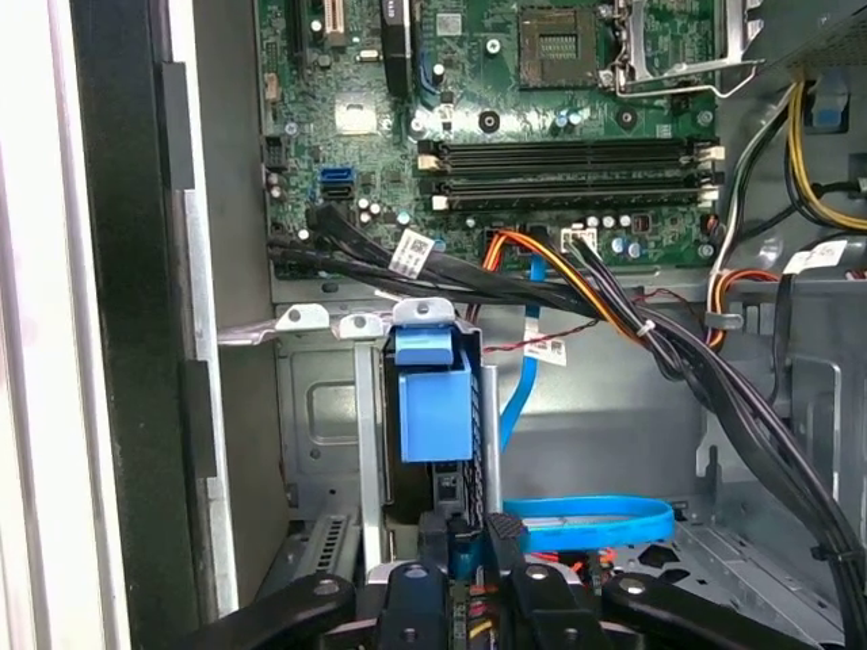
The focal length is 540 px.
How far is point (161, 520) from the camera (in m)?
0.14
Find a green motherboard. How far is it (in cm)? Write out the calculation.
Position in the image: (504, 71)
Opposite edges: (263, 134), (714, 134)
Size in the image = 714 - 263 = 451 px
Real size ≈ 24.3 cm
Distance from the camera = focal length × real size / size in the image = 540 × 24.3 / 451 = 29.1 cm
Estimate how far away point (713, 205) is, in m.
0.29
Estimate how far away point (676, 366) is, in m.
0.24
